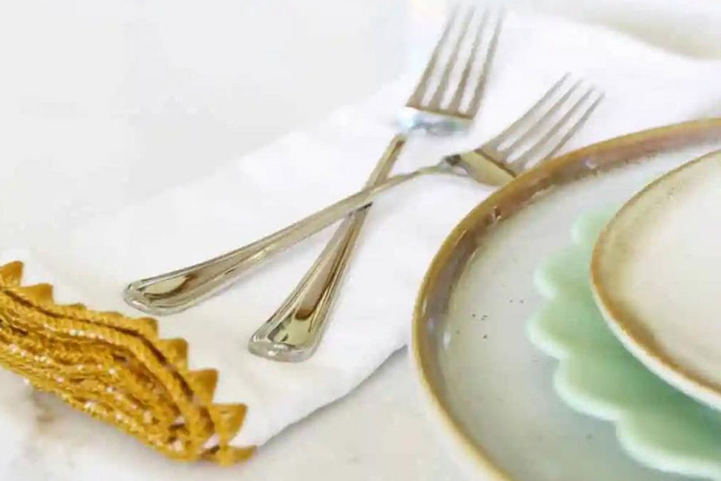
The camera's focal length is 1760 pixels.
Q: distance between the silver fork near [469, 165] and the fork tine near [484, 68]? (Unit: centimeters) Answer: approx. 7.8 centimeters
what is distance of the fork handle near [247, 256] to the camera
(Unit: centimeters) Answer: approx. 54.9 centimeters
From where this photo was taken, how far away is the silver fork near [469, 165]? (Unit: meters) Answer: approx. 0.601 meters
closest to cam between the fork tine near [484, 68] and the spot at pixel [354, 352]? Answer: the spot at pixel [354, 352]
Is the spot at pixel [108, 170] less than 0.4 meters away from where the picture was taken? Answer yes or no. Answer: no
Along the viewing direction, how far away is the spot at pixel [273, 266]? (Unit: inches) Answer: approx. 21.6 inches
